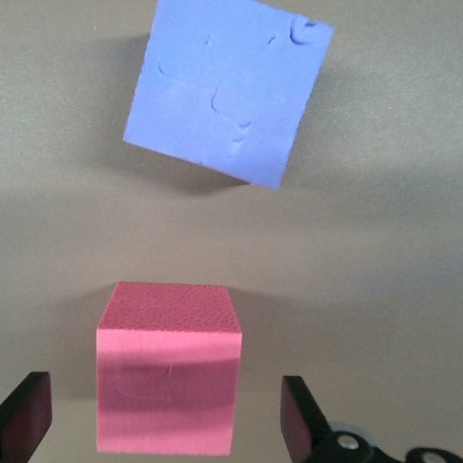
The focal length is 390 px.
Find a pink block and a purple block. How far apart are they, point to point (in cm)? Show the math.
Pink block: pixel (169, 339), depth ~ 15.7 cm
Purple block: pixel (232, 66), depth ~ 13.7 cm
Difference in the image plane ~ 10.3 cm
Depth difference = 15.7 - 13.7 = 2.0 cm
Total distance = sqrt(difference in the image plane**2 + depth difference**2) = sqrt(10.3**2 + 2.0**2) = 10.5 cm
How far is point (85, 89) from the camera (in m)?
0.191
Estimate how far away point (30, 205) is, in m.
0.203
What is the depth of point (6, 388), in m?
0.225
